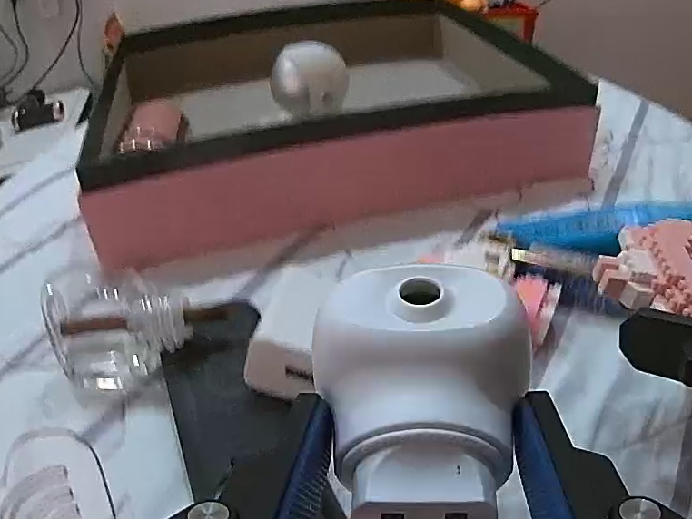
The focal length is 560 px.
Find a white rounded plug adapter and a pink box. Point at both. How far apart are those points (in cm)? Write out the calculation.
White rounded plug adapter: pixel (422, 353), depth ≈ 10.9 cm
Pink box: pixel (453, 107), depth ≈ 27.2 cm
Gap in the image plane ≈ 9.7 cm
Depth gap = 27.2 − 10.9 = 16.3 cm
Straight-line distance = √(gap in the image plane² + depth gap²) = √(9.7² + 16.3²) = 19.0 cm
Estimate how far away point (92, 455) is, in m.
0.167
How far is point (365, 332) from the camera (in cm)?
11.2
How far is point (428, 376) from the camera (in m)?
0.107
